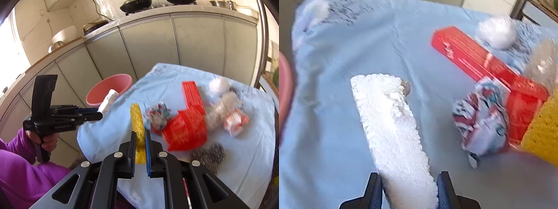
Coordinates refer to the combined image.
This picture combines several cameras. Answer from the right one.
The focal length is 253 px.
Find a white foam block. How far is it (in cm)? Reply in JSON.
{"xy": [396, 151], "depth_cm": 12.7}
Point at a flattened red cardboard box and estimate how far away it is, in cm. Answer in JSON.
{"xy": [486, 69], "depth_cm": 29.7}
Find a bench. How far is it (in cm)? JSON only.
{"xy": [331, 126], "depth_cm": 22.2}
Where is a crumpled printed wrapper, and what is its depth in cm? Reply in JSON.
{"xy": [480, 118], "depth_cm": 21.4}
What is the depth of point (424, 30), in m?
0.364
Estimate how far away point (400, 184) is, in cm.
11.9
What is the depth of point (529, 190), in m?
0.223
